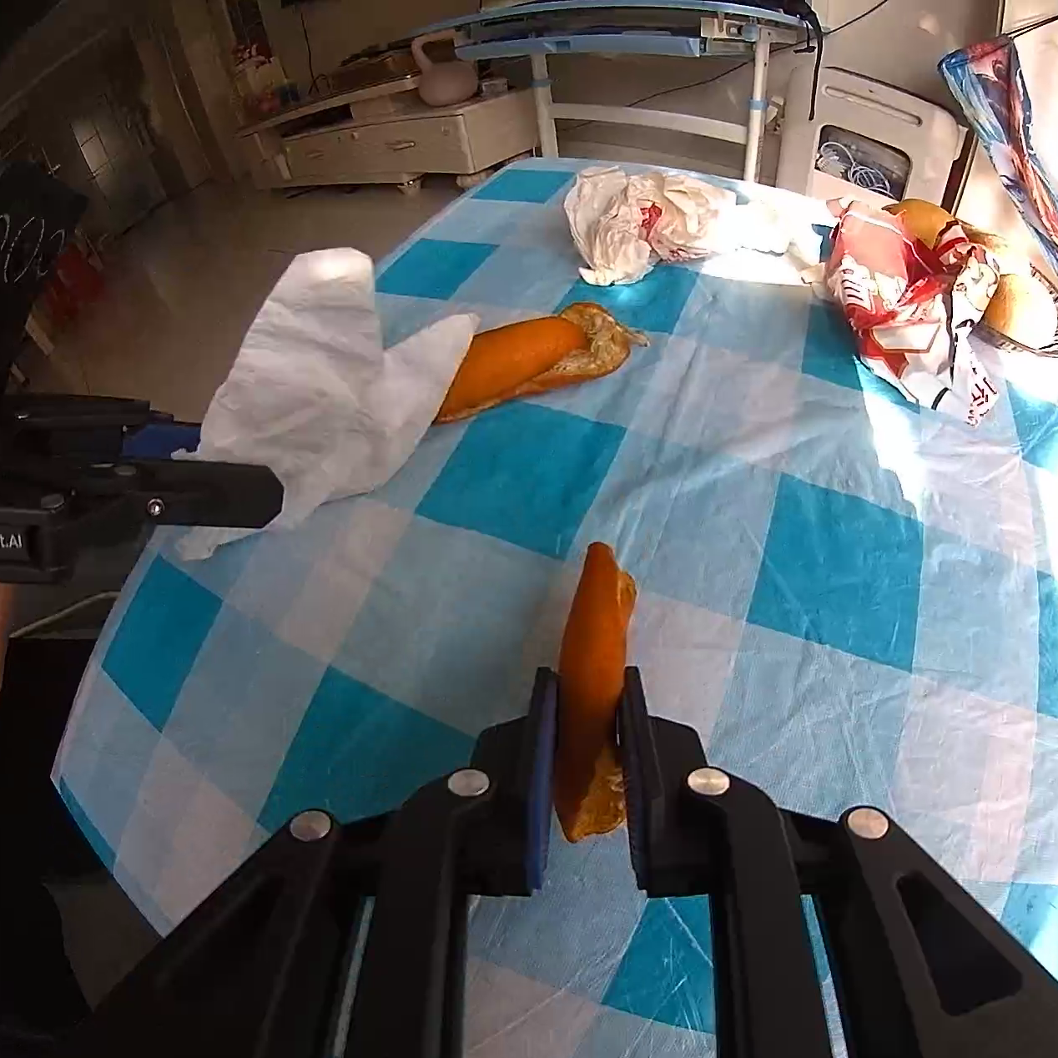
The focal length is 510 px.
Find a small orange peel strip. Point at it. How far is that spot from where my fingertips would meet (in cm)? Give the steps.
Where the fingertips would meet: pixel (593, 702), depth ≈ 12.9 cm
Small orange peel strip: pixel (592, 660), depth ≈ 11.3 cm
Ahead = object depth - fingertip depth = 11.3 - 12.9 = -1.6 cm
Right of the fingertips ≈ 0.0 cm
Down from the fingertips ≈ -1.4 cm
Total distance = √(ahead² + right² + down²) = √((-1.6)² + 0.0² + (-1.4)²) = 2.1 cm
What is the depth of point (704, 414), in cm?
17.8
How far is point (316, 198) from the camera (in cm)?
145.0
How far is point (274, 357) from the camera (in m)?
0.120
